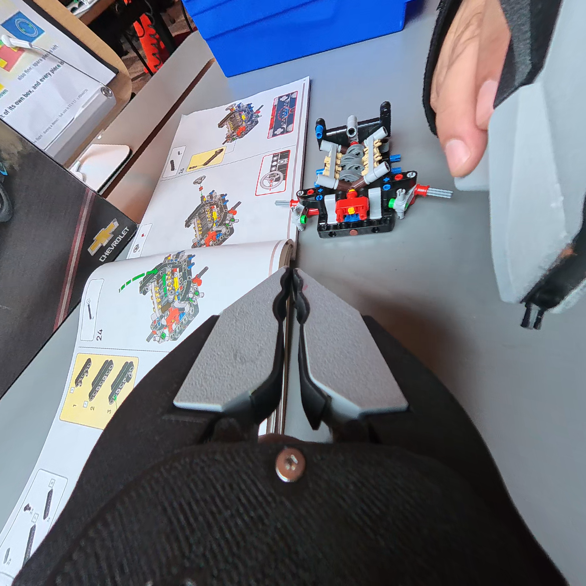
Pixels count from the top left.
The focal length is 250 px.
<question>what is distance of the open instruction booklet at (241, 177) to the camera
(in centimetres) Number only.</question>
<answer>26.4</answer>
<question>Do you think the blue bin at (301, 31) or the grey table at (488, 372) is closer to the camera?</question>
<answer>grey table</answer>
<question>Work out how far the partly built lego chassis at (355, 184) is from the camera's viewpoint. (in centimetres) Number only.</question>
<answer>18.2</answer>
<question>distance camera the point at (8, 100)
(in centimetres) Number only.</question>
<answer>27.1</answer>
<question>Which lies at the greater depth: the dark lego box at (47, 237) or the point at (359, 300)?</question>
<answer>dark lego box at (47, 237)</answer>
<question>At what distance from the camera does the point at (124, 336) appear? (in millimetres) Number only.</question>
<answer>202</answer>
